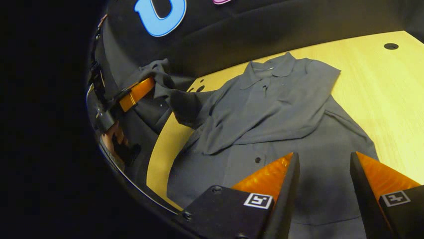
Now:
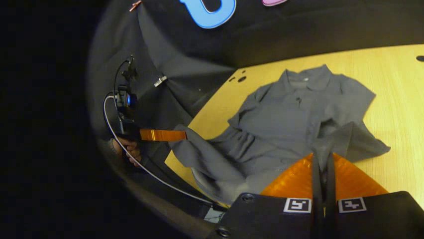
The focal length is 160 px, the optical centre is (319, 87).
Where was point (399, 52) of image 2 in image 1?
[365, 42]
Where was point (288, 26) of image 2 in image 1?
[242, 24]
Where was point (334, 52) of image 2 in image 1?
[295, 49]
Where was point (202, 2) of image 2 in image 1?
[154, 8]
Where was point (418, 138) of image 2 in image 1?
[406, 134]
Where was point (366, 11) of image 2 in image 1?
[326, 1]
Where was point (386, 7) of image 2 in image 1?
out of view
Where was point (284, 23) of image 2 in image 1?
[237, 21]
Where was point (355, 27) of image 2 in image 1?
[315, 19]
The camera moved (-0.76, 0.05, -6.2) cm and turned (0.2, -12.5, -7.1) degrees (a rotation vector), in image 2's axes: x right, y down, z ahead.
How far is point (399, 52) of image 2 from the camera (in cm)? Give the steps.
In image 1: (365, 42)
Lens distortion: too large to triangulate
Estimated depth ≈ 59.2 cm
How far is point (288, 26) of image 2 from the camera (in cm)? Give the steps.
In image 1: (242, 24)
Lens distortion: too large to triangulate
Estimated depth ≈ 61.8 cm
